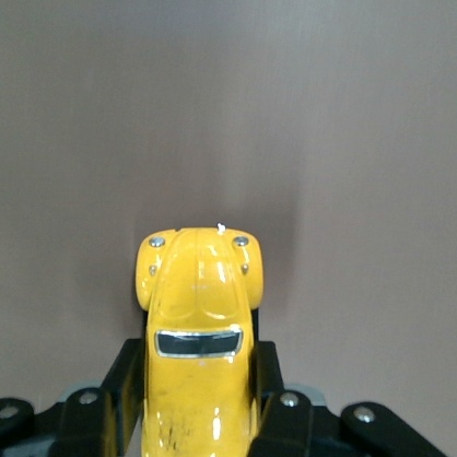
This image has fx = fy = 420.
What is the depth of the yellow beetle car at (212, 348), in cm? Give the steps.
True span ≈ 3.5 cm
Edges: (147, 348), (252, 348)
Span in pixels = 252 - 147 = 105 px
Distance = focal length * true span / span in pixels = 420 * 3.5 / 105 = 14.0 cm
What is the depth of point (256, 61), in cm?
16.4
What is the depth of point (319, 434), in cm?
10.8
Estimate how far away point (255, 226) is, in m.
0.17
